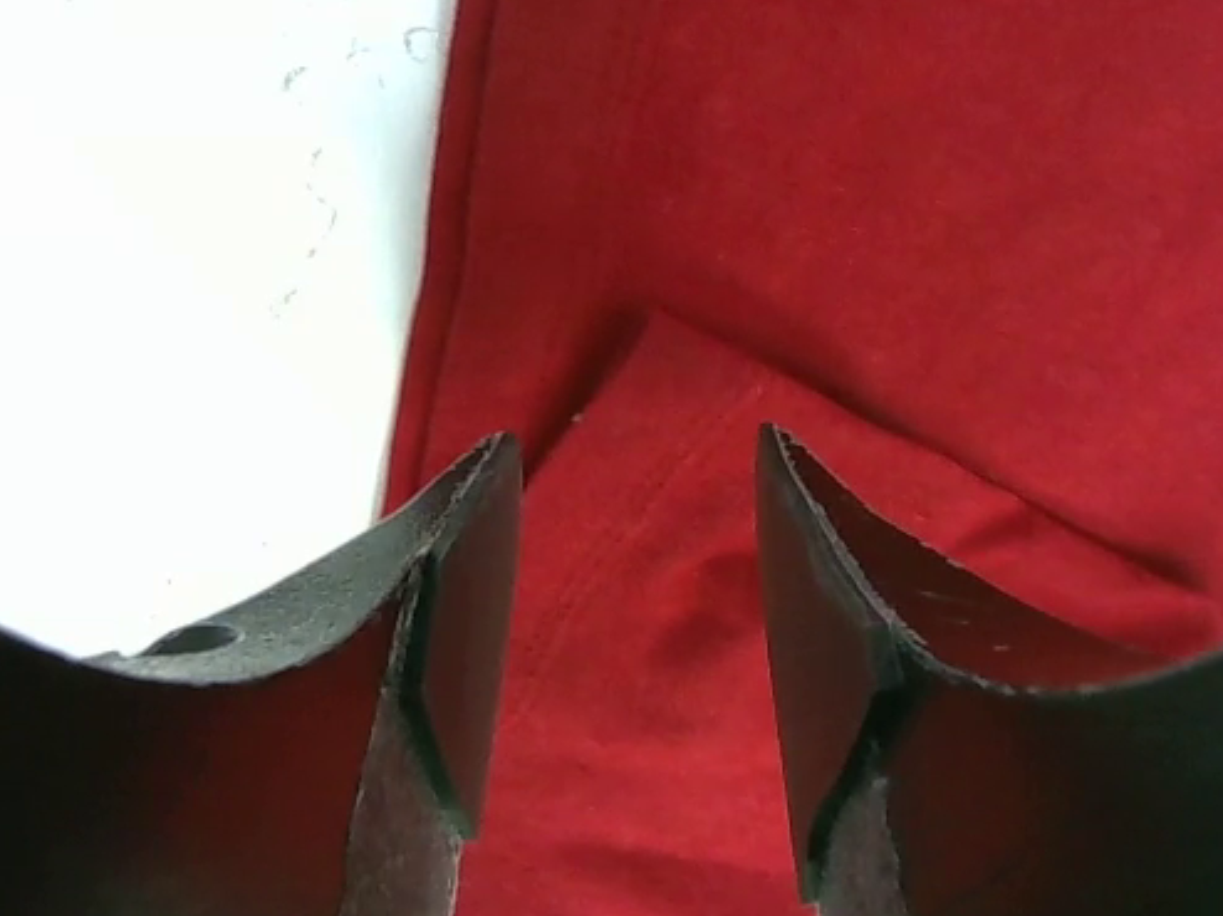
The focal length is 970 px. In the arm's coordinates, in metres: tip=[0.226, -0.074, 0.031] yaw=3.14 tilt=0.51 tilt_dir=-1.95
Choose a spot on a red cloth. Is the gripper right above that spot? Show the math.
Red cloth: pixel (971, 80)
Spot straight below the gripper: (606, 394)
Offset right in the image ≈ 0.062 m
Offset up in the image ≈ 0.051 m
Image right, in the arm's axes = (cos(yaw), sin(yaw)) = (cos(3.14), sin(3.14)) = (-1.000, 0.002)
Image up, in the arm's axes = (-sin(yaw), cos(yaw)) = (-0.002, -1.000)
Move = offset right × image right + offset up × image up = 0.062 × (-1.000, 0.002) + 0.051 × (-0.002, -1.000) = (-0.062, -0.051) m
New position = tip + move = (0.226, -0.074) + (-0.062, -0.051) = (0.164, -0.125) m
Distance to move = √((-0.062)² + (-0.051)²) = 0.080 m
Lined up (within 0.02 m)? 0.080 ≥ 0.02, so no
